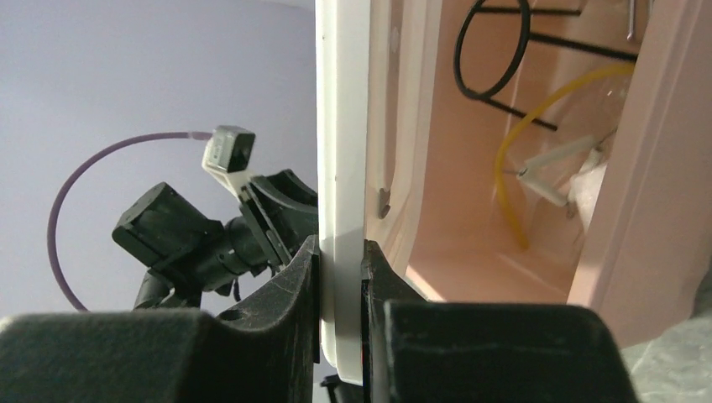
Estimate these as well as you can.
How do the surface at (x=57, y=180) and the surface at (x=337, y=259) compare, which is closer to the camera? the surface at (x=337, y=259)
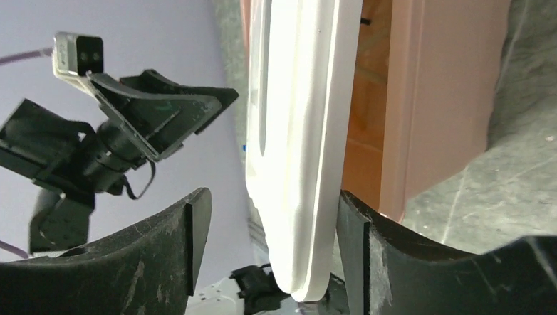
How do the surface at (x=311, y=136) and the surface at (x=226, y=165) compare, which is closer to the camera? the surface at (x=311, y=136)
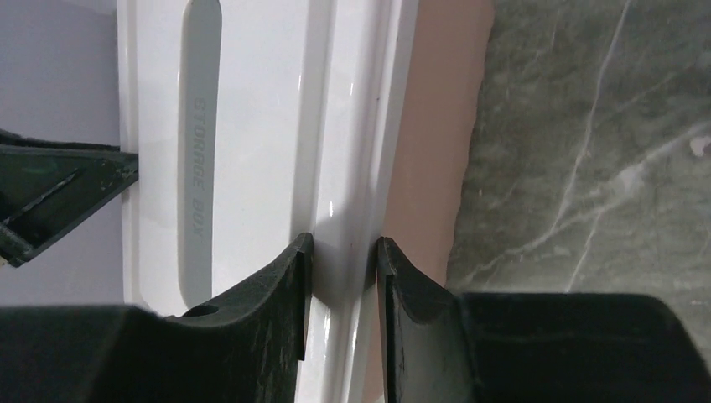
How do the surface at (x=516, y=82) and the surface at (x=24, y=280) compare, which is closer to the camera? the surface at (x=516, y=82)
